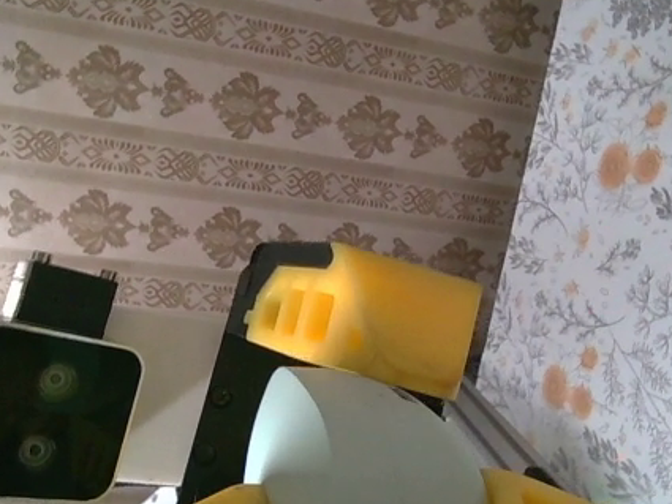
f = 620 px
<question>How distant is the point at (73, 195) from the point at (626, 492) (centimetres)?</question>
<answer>About 57.8 centimetres.</answer>
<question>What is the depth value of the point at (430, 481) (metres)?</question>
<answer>About 0.081 metres.</answer>
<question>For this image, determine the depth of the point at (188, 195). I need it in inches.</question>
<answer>About 26.3 inches.</answer>
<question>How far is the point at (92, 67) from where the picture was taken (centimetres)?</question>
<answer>About 61.9 centimetres.</answer>
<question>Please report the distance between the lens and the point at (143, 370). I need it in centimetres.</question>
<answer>About 16.5 centimetres.</answer>
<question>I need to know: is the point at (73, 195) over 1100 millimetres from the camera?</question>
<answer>No.</answer>
